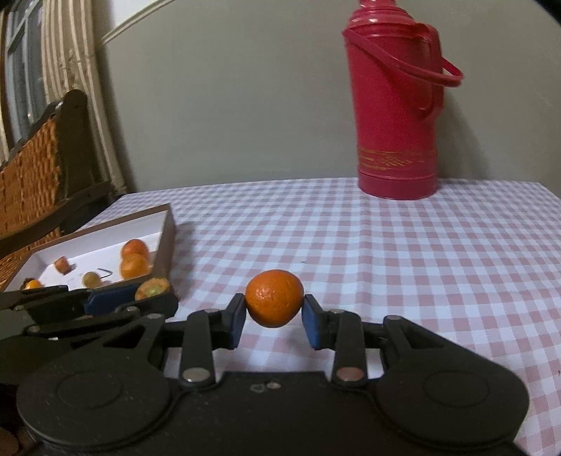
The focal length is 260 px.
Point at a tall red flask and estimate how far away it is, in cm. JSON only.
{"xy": [396, 62], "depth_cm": 24.7}
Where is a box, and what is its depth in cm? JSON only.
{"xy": [90, 249], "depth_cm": 38.8}
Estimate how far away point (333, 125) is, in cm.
50.0
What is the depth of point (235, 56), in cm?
48.1
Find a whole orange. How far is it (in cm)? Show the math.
Pixel: (273, 293)
Opposite edges: (274, 269), (274, 327)
Size in pixels = 327 - 269 = 58 px
Physical size: about 3.2 cm
Distance from the camera = focal length * physical size / size in pixels = 260 * 3.2 / 58 = 14.3 cm
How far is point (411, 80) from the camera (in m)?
0.287
